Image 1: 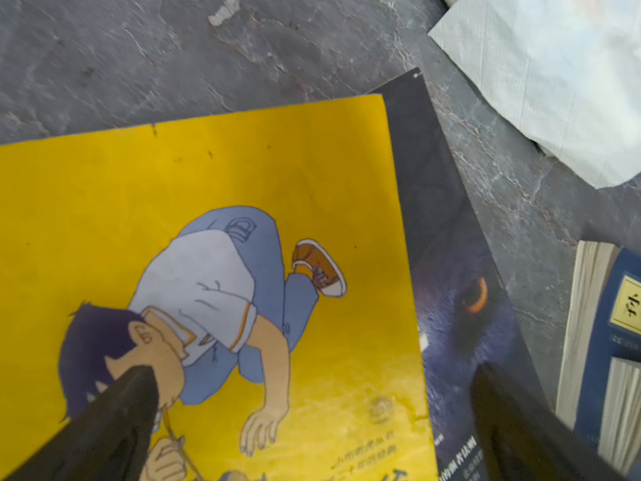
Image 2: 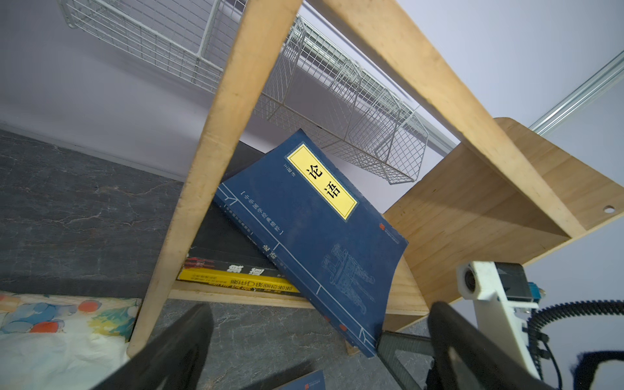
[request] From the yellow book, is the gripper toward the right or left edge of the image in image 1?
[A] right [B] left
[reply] [A] right
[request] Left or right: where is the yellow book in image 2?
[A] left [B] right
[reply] [A] left
